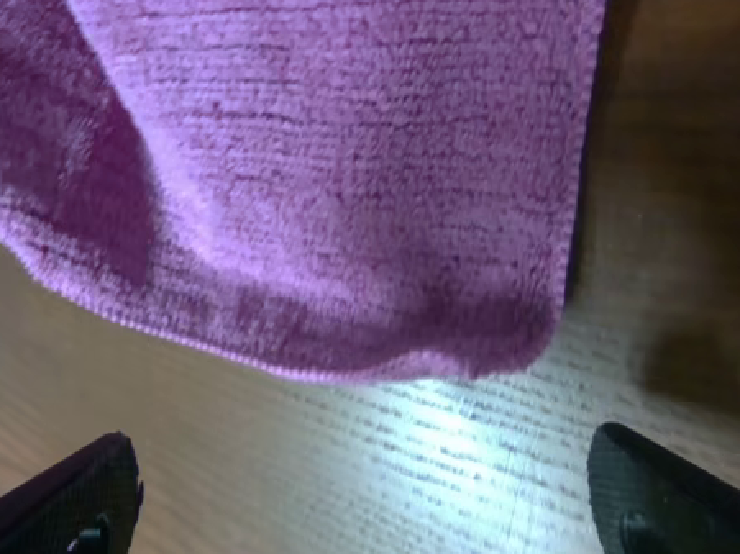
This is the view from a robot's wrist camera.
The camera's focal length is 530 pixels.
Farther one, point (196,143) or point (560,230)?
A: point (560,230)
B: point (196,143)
B
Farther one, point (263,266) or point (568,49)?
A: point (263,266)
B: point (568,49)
A
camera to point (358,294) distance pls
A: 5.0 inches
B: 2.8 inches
A
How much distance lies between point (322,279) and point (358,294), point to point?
0.4 inches
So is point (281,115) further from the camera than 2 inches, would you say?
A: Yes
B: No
A
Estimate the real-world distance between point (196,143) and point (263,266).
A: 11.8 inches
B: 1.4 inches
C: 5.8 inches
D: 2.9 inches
B
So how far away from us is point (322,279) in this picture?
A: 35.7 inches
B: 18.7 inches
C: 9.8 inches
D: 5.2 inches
D
